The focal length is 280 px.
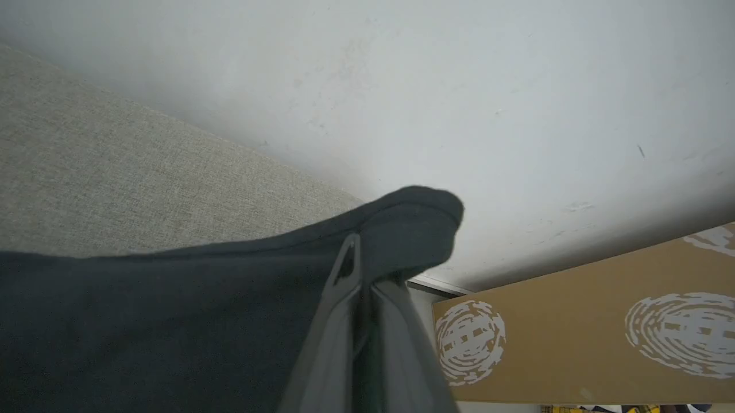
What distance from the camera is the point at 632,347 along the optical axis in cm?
44.1

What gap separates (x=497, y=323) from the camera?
0.64 m

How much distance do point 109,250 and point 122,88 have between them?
216 millimetres

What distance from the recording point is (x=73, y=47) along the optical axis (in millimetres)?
247

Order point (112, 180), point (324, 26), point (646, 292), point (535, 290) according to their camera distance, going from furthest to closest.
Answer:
1. point (535, 290)
2. point (646, 292)
3. point (324, 26)
4. point (112, 180)

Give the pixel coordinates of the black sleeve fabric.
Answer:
(172,321)

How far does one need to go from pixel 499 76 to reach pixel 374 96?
4.72 inches

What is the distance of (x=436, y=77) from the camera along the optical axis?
0.877 feet

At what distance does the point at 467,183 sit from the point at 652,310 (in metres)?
0.38

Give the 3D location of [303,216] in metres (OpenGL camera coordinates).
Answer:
(-0.056, -0.010, -0.263)

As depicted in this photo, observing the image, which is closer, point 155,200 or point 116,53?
point 155,200

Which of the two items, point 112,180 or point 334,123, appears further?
point 334,123

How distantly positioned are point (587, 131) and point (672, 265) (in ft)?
1.10

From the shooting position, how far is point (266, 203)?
0.793 feet

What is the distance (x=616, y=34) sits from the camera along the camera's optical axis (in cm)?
22.8

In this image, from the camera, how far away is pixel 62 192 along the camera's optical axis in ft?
0.51

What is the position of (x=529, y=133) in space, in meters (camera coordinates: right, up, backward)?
(0.187, 0.082, -0.319)

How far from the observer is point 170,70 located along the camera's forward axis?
0.878 feet
